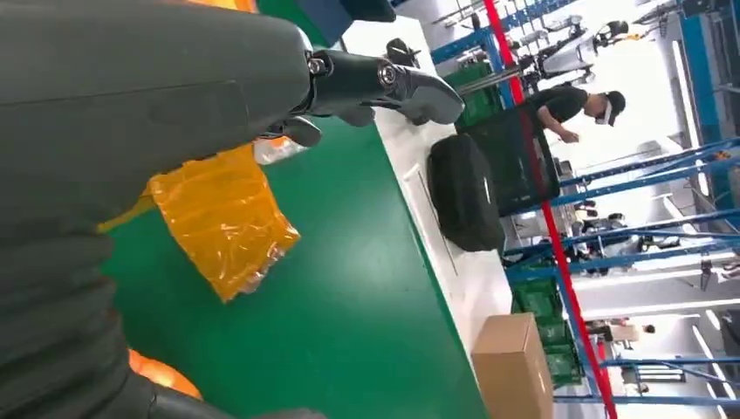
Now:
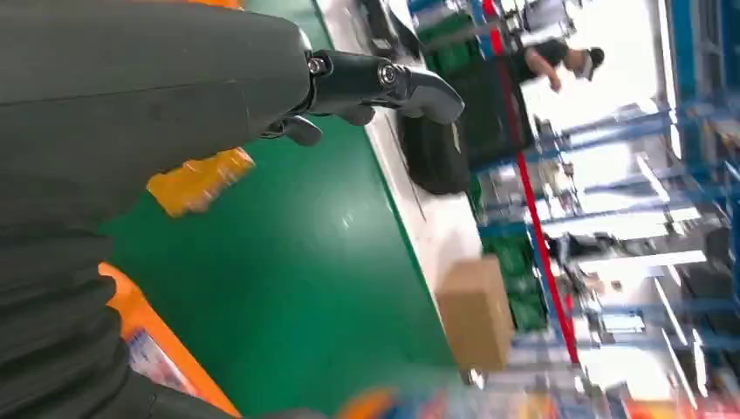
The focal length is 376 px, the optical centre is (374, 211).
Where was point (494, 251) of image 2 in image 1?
[519, 295]
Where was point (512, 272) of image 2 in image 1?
[540, 319]
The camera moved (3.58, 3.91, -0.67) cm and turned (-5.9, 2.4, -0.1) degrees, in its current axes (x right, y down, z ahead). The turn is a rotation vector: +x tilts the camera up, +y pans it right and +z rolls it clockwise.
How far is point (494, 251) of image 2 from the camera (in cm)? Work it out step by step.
In image 1: (519, 295)
Lens distortion: small
With the camera's turn undone = (519, 295) rotated by (5.9, -2.4, 0.1) degrees = (499, 254)
Disparity in x = 499 − 494 = 5 px, too small to triangulate
Depth by eye ≈ 264.3 cm
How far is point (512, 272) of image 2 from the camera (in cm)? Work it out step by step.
In image 1: (540, 319)
Lens distortion: small
With the camera's turn undone = (540, 319) rotated by (5.9, -2.4, 0.1) degrees = (518, 277)
Disparity in x = 518 − 512 = 6 px, too small to triangulate
Depth by eye ≈ 263.1 cm
